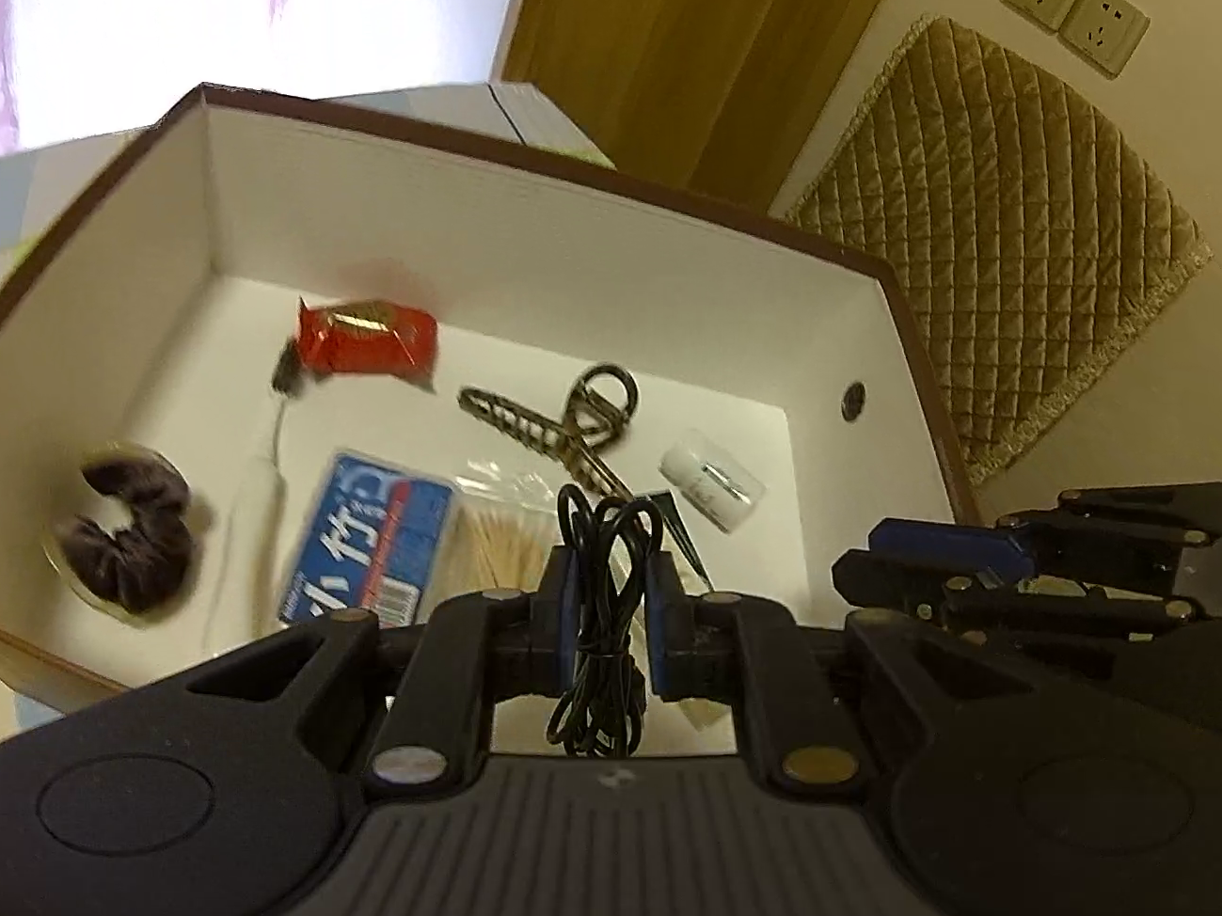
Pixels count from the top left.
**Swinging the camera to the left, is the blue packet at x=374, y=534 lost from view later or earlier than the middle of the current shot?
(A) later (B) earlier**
A

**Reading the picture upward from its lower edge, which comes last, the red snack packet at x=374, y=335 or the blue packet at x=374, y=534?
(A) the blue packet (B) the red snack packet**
B

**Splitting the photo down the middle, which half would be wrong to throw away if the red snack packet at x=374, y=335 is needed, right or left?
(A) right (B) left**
B

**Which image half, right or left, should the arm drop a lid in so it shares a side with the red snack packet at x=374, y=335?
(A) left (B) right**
A

